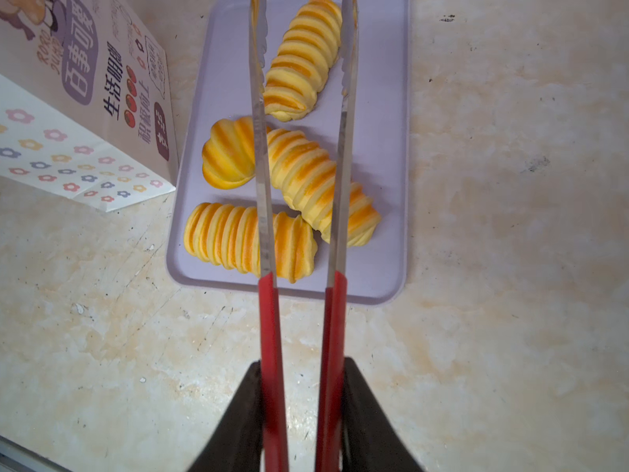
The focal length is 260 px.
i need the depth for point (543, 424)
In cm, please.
approximately 23.6 centimeters
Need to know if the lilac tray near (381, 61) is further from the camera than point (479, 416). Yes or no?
yes
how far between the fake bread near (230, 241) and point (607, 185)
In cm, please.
approximately 36.2 centimeters
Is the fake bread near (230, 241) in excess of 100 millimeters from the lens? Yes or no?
yes
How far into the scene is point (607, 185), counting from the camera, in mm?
approximately 261 millimeters
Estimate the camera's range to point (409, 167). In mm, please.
approximately 291 millimeters
